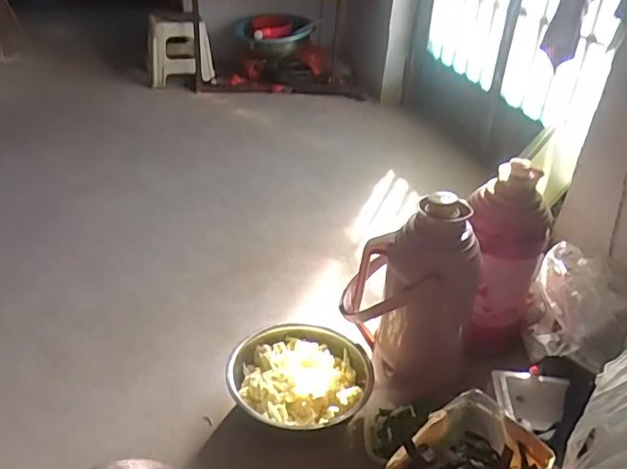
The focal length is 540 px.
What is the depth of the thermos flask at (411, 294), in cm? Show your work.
Edge pixels: (438, 190), (398, 398)
Physical span ≈ 35.2 cm
Span in the image = √((438 − 398)² + (398 − 190)²) = 212 px
Depth = focal length × physical span ÷ span in the image = 540 × 35.2 ÷ 212 = 89.7 cm
